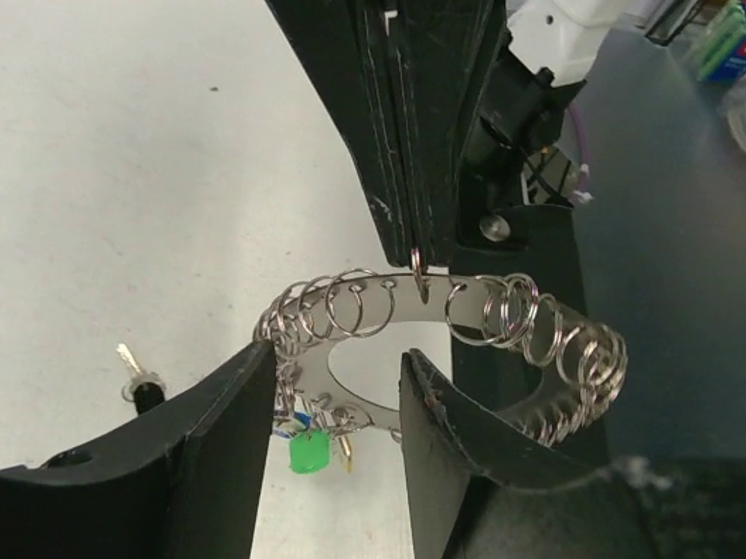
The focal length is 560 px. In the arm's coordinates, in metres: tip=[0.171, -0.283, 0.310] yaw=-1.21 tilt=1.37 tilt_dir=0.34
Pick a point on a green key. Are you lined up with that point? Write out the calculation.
Green key: pixel (307, 456)
Spot straight below the gripper: (294, 499)
Error right in the image ~ 0.007 m
Error up in the image ~ 0.026 m
Image right, in the arm's axes = (cos(yaw), sin(yaw)) = (cos(-1.21), sin(-1.21)) = (0.353, -0.936)
Image up, in the arm's axes = (-sin(yaw), cos(yaw)) = (0.936, 0.353)
Move = error right * image right + error up * image up = 0.007 * (0.353, -0.936) + 0.026 * (0.936, 0.353) = (0.027, 0.003) m
Goal = tip + move = (0.171, -0.283) + (0.027, 0.003) = (0.198, -0.280) m
Distance to move = sqrt(0.027**2 + 0.003**2) = 0.027 m
Lined up (within 0.02 m)? 0.027 >= 0.02, so no
